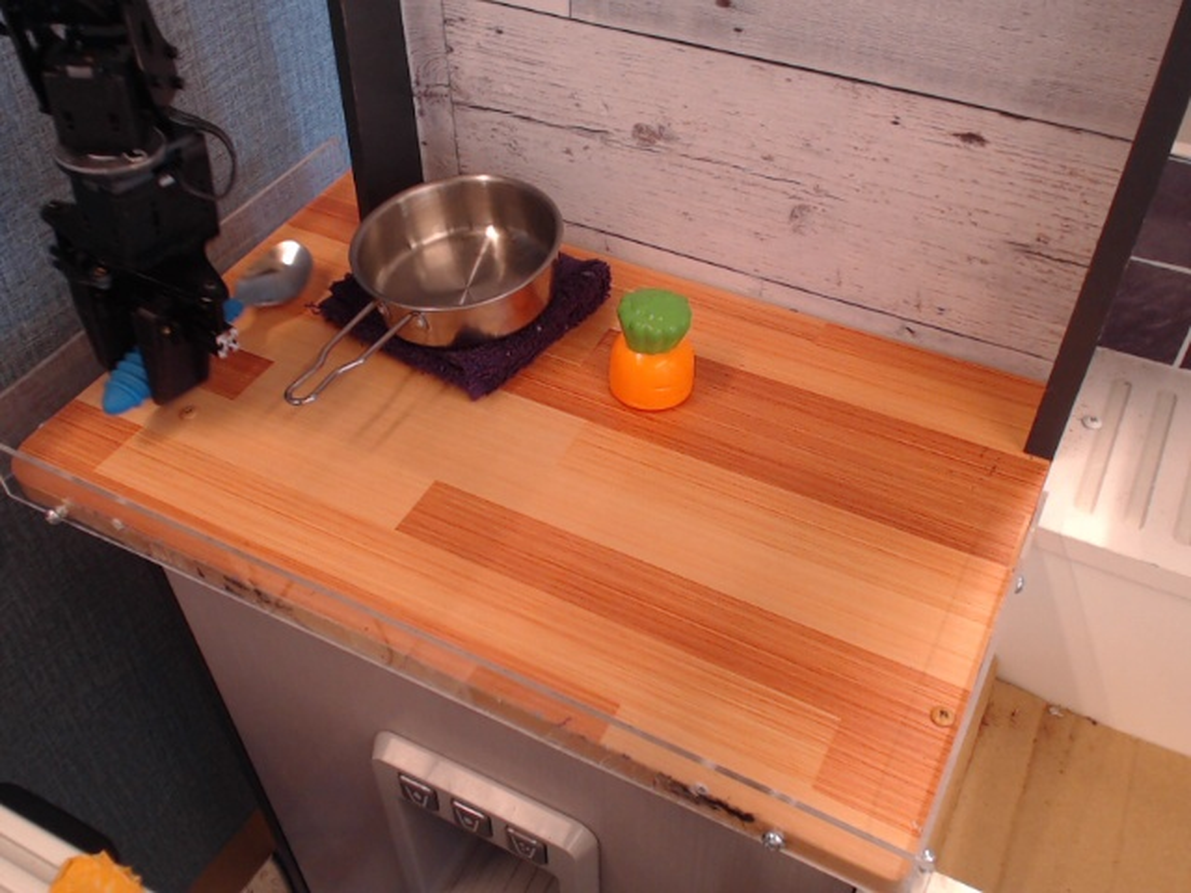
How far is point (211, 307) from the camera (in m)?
0.446
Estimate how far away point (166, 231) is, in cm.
45.3
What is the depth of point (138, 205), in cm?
43.6
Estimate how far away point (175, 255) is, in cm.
45.9
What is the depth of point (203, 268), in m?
0.454
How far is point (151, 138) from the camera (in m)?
0.437
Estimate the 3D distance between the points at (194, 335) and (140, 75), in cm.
10.1
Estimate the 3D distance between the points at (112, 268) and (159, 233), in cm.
2.3
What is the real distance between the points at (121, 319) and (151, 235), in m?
0.061
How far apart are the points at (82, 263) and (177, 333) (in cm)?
5.5
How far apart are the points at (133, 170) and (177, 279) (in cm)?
4.6
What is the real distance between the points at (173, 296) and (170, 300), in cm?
0.3
